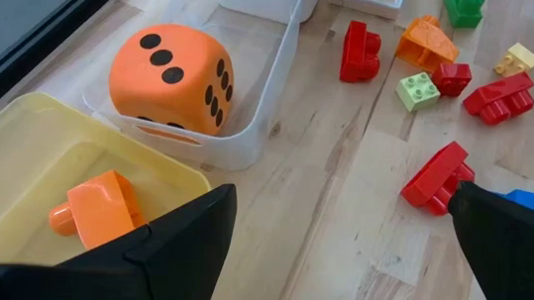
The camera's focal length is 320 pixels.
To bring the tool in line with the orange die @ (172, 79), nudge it left.
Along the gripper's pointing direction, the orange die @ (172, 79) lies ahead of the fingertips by 15.2 cm.
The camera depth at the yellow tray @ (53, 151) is 30.3 cm.
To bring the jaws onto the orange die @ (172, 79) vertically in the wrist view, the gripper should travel 1.4 cm up.
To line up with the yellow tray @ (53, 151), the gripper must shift left.
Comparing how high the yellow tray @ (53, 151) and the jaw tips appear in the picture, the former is higher.
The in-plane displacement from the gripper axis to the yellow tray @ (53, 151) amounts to 25.9 cm left and 5.9 cm down.
